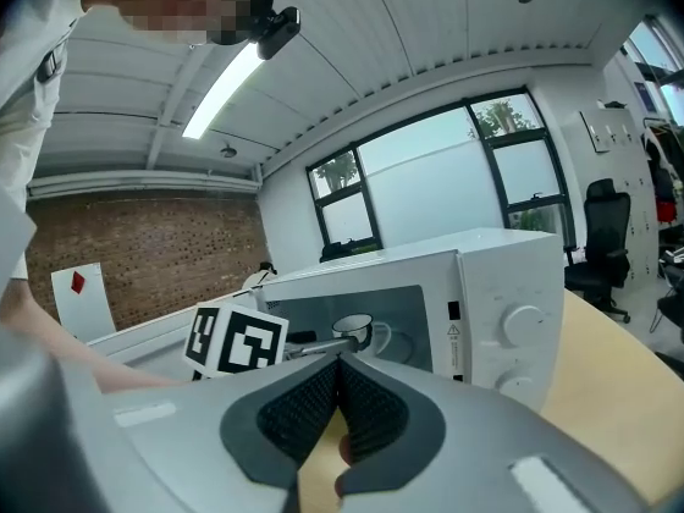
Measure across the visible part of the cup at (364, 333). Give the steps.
True span ~ 10.7 cm
Edge pixels: (337, 320), (387, 345)
Apparent span = sqrt((387 - 337)**2 + (345 - 320)**2) = 56 px
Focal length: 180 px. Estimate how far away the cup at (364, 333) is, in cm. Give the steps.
Distance from the camera = focal length * true span / apparent span = 180 * 10.7 / 56 = 34.4 cm
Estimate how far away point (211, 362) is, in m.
0.117
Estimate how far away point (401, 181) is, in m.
2.264
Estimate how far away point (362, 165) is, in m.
2.474
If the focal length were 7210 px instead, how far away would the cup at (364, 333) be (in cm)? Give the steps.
Distance from the camera = focal length * true span / apparent span = 7210 * 10.7 / 56 = 1377.6 cm
